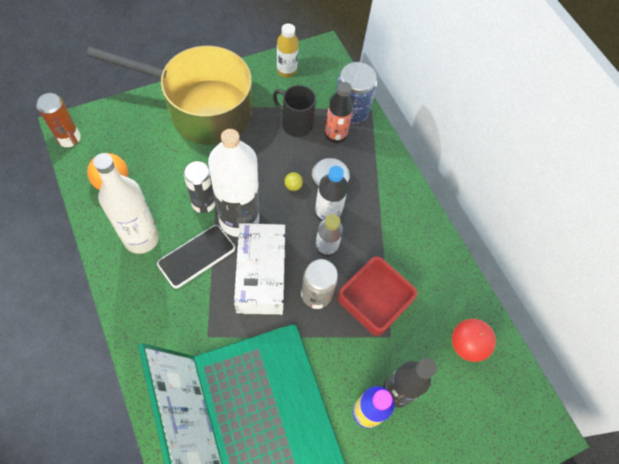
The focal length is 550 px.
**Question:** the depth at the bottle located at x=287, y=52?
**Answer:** Roughly 1.32 meters

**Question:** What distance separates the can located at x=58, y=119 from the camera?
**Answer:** Roughly 1.18 meters

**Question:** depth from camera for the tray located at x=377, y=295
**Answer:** Roughly 1.16 meters

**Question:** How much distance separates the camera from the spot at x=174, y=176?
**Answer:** Roughly 1.26 meters

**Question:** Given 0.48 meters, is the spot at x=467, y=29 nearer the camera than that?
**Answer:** No

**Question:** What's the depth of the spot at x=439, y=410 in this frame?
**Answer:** Roughly 1.07 meters

